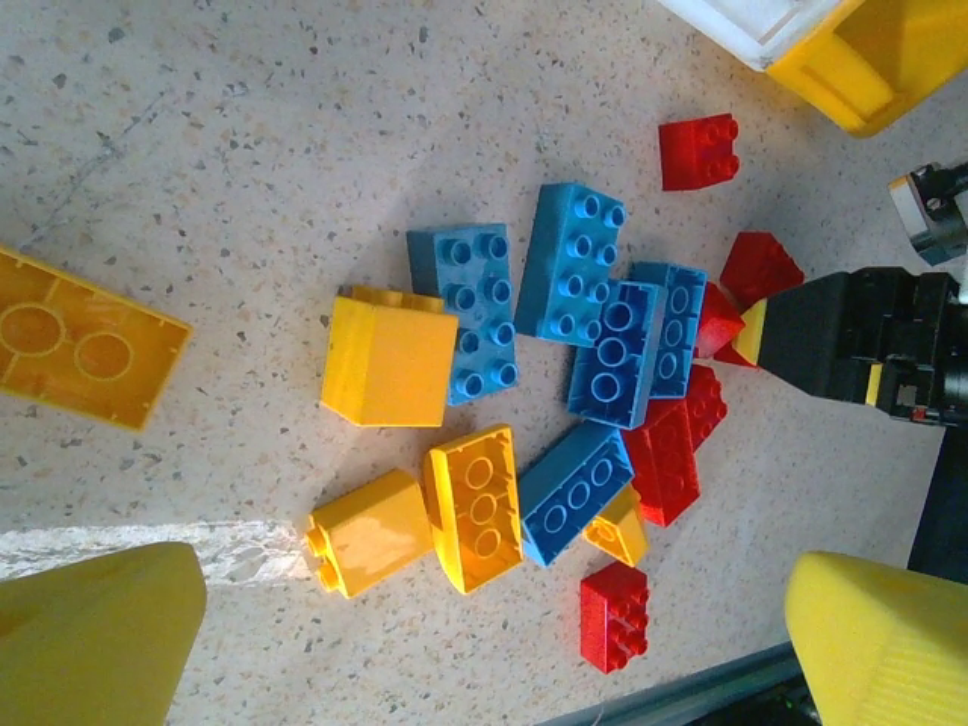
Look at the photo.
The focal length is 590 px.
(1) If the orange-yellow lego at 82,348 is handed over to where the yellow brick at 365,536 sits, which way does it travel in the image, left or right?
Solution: Right
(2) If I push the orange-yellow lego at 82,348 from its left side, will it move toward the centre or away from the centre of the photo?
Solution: Toward the centre
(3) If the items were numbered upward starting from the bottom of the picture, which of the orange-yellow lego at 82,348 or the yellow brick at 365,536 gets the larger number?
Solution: The orange-yellow lego
